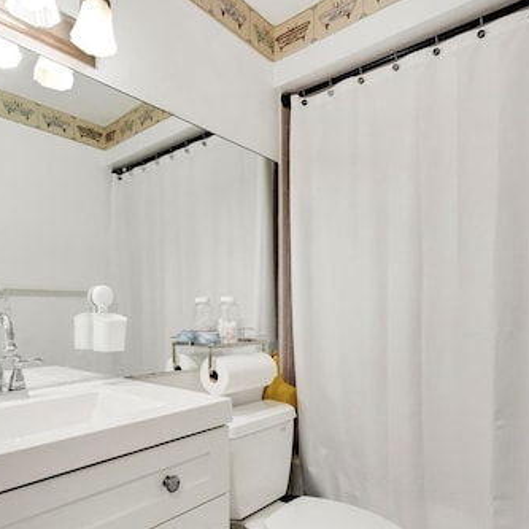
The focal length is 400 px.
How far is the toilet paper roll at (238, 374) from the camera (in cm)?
143.8
